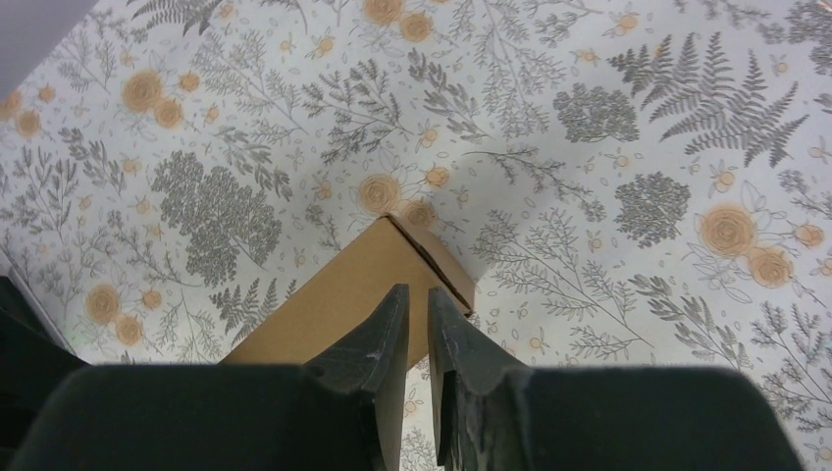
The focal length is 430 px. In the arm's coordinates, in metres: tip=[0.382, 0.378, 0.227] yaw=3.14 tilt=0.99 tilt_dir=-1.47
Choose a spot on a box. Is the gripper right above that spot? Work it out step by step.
Box: pixel (396, 254)
Spot straight below the gripper: (431, 290)
Error right in the image ≈ -0.016 m
Error up in the image ≈ 0.016 m
Image right, in the arm's axes = (cos(yaw), sin(yaw)) = (cos(3.14), sin(3.14)) = (-1.000, 0.002)
Image up, in the arm's axes = (-sin(yaw), cos(yaw)) = (-0.002, -1.000)
Move = error right × image right + error up × image up = -0.016 × (-1.000, 0.002) + 0.016 × (-0.002, -1.000) = (0.016, -0.016) m
Target = tip + move = (0.382, 0.378) + (0.016, -0.016) = (0.398, 0.362) m
Length of the move = √(0.016² + (-0.016)²) = 0.023 m
Lined up (within 0.02 m)? 0.023 ≥ 0.02, so no
